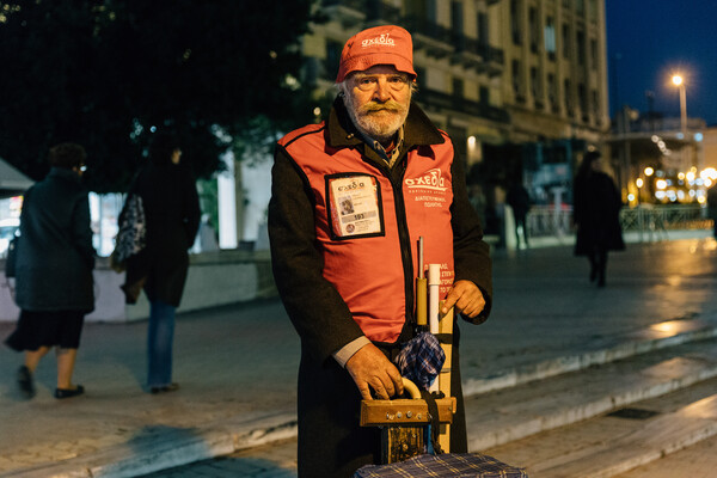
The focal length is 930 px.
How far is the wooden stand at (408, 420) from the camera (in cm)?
243.0
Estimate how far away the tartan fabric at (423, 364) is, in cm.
245.9
